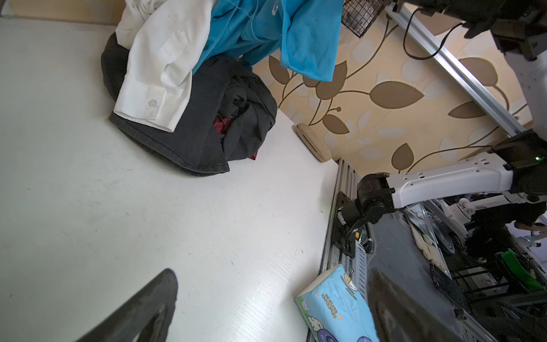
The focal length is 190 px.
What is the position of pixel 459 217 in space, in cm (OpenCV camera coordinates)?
(111.1, 26.8, 113.7)

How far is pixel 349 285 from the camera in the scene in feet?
1.07

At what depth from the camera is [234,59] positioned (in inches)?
16.94

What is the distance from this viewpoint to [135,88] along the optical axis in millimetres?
304

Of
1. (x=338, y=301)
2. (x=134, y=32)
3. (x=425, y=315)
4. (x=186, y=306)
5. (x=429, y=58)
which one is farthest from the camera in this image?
(x=429, y=58)

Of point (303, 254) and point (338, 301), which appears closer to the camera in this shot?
point (338, 301)

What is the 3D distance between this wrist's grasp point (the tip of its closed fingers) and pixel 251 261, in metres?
0.25

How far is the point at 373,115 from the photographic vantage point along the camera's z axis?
66.4 cm

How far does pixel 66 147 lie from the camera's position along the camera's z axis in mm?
260

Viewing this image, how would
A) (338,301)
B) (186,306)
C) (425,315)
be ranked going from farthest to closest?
(338,301)
(186,306)
(425,315)

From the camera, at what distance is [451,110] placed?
22.89 inches

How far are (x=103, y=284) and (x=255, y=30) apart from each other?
0.39m

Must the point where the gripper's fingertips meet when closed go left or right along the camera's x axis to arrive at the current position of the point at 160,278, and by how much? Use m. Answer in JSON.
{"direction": "left", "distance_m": 0.048}

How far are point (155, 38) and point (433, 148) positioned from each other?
31.87 inches

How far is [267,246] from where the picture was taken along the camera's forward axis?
1.155 ft

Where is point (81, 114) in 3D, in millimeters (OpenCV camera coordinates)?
(-298, -80, 297)

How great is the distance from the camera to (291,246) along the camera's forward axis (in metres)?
0.38

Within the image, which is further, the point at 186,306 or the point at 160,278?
the point at 186,306

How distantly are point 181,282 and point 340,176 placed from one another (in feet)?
1.86

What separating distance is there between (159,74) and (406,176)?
1.757ft

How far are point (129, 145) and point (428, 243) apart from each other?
989 mm

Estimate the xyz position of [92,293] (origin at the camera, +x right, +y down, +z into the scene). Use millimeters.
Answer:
(-189, 121, 200)

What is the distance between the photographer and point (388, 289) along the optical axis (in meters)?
0.08

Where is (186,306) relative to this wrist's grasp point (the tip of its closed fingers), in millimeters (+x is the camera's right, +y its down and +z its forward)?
(-107, 108, 144)

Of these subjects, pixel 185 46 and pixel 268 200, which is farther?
pixel 268 200

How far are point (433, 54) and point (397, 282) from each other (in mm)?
581

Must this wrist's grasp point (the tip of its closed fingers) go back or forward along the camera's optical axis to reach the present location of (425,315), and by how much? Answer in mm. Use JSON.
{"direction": "back", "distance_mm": 29}
